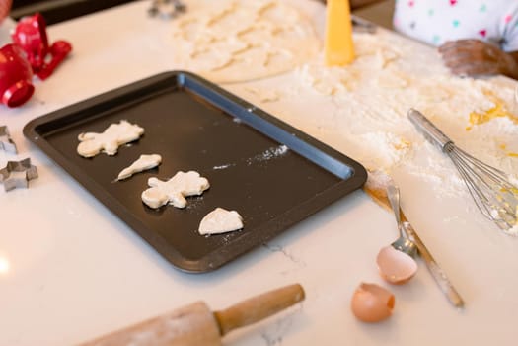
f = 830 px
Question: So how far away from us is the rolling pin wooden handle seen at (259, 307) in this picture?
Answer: roughly 80.9 centimeters

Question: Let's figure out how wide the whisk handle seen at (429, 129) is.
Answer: roughly 1.9 centimeters

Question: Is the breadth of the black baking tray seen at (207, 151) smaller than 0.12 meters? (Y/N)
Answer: N

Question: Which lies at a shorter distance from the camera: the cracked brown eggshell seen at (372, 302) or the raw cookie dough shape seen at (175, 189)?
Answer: the cracked brown eggshell

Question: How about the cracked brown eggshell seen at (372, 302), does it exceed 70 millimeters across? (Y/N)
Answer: N

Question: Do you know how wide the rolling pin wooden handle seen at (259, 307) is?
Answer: roughly 2.3 centimeters

